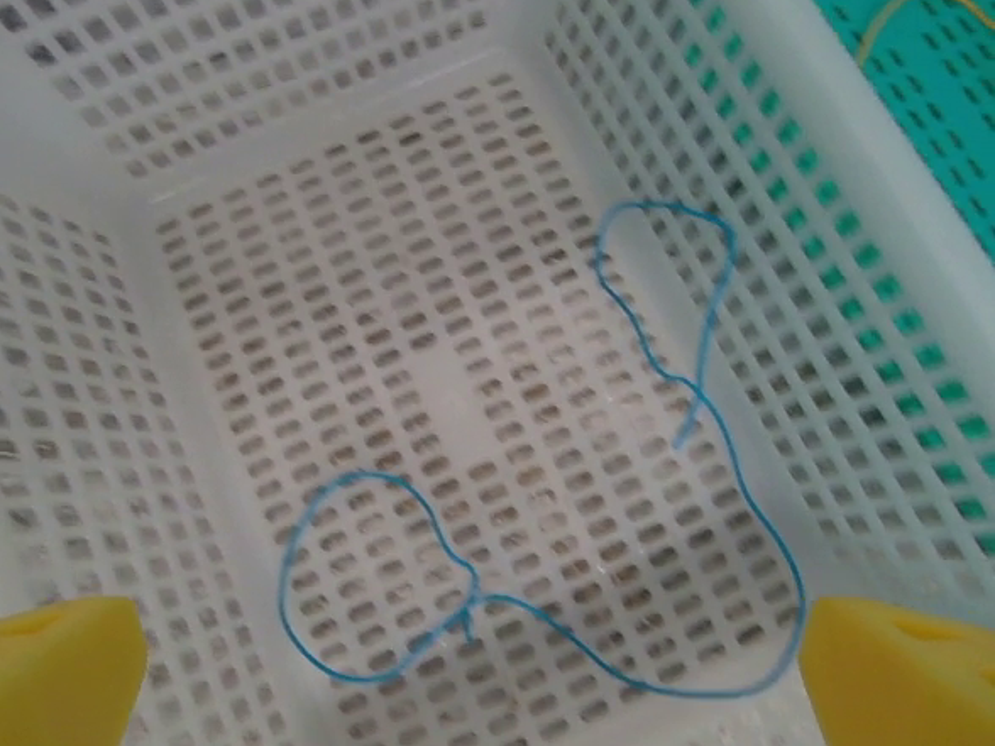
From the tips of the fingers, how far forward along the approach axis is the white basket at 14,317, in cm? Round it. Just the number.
12
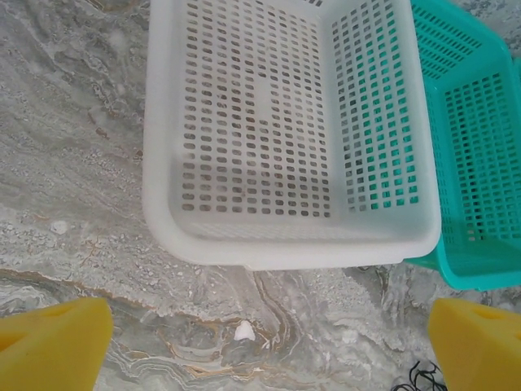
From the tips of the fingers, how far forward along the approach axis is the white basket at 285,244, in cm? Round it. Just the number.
11
